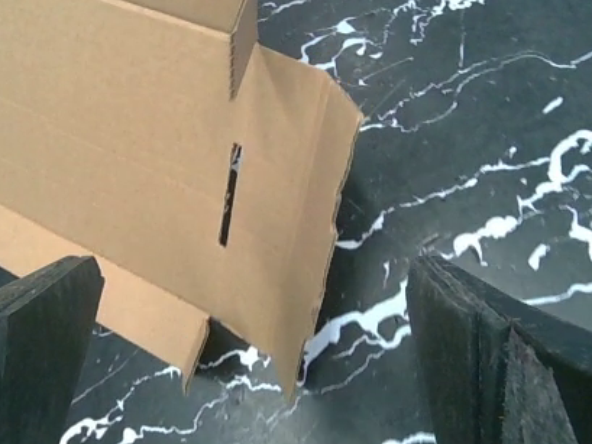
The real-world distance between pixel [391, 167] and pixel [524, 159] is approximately six centimetres.
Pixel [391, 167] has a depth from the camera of twenty-seven centimetres.
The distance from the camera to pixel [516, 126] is twenty-six centimetres.
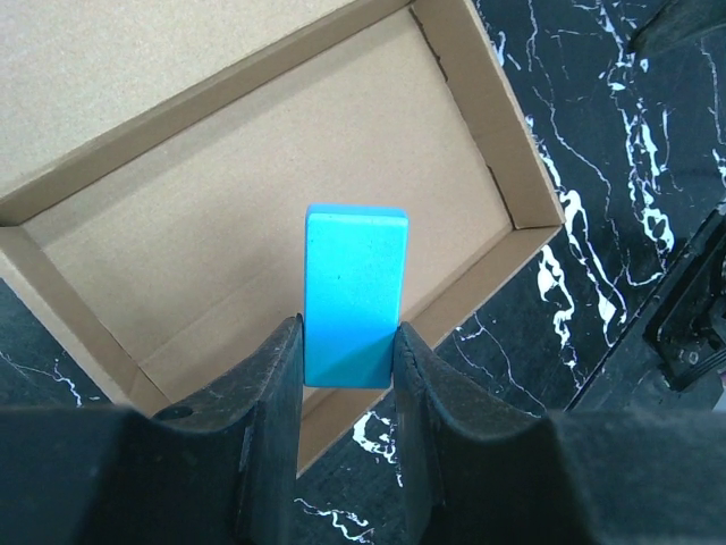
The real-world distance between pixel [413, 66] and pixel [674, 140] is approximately twenty-two centimetres.
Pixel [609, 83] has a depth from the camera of twenty-eight centimetres.
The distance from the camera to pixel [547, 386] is twenty-seven centimetres.
